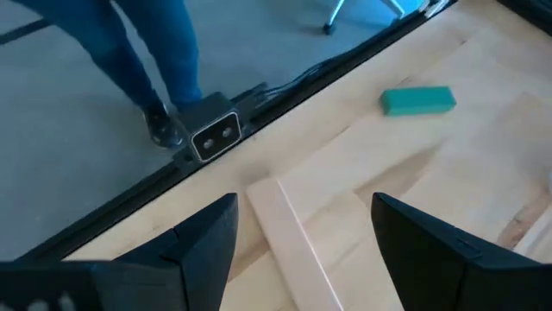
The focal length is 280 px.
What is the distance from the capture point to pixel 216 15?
4.752 feet

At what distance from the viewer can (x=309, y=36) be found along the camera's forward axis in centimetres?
142.0

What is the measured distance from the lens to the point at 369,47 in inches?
12.97

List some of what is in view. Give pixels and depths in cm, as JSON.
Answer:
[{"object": "green bar", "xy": [417, 100], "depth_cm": 28.8}, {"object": "plain light-wood bar", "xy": [293, 242], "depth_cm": 22.3}]

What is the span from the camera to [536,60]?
0.341 meters

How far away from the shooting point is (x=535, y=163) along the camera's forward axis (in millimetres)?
281

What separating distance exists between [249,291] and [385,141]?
0.188 meters

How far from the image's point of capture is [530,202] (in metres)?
0.263

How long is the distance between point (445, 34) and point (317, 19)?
126.4 centimetres

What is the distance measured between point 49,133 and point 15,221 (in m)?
0.361

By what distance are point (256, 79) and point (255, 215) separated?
3.706ft

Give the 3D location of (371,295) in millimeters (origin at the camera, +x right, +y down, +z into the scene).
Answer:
(71, 111, 223)

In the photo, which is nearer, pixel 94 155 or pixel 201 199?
pixel 201 199

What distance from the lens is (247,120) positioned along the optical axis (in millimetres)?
277

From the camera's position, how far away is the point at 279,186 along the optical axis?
241 mm

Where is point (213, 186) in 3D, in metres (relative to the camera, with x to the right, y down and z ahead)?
(-0.061, 0.027, 0.250)

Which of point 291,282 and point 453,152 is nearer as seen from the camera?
point 291,282

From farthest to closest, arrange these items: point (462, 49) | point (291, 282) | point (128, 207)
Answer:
point (462, 49)
point (128, 207)
point (291, 282)
